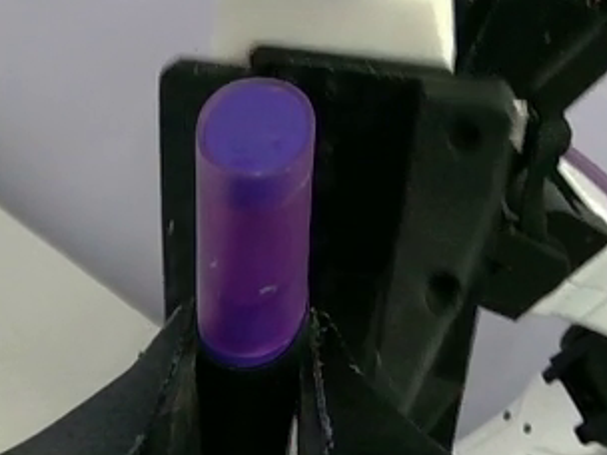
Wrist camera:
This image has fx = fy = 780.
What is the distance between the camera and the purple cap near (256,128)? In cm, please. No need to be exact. 10 cm
